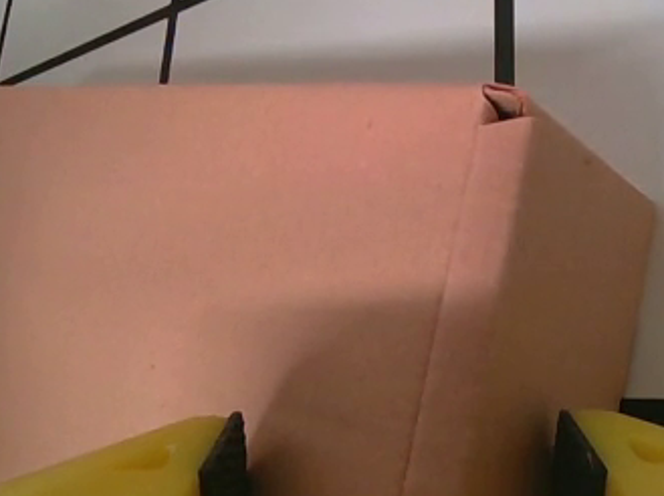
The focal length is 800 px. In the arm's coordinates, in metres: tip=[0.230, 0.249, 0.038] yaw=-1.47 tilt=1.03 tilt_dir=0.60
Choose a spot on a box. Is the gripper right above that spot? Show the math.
Box: pixel (388, 271)
Where the gripper would land: (402, 457)
Error right in the image ~ 0.005 m
Error up in the image ~ 0.020 m
Image right, in the arm's axes = (cos(yaw), sin(yaw)) = (cos(-1.47), sin(-1.47)) = (0.101, -0.995)
Image up, in the arm's axes = (-sin(yaw), cos(yaw)) = (0.995, 0.101)
Move = error right * image right + error up * image up = 0.005 * (0.101, -0.995) + 0.020 * (0.995, 0.101) = (0.020, -0.003) m
New position = tip + move = (0.230, 0.249) + (0.020, -0.003) = (0.250, 0.246) m
Distance to move = sqrt(0.020**2 + (-0.003)**2) = 0.02022 m
Lined up (within 0.02 m)? 0.02022 >= 0.02, so no
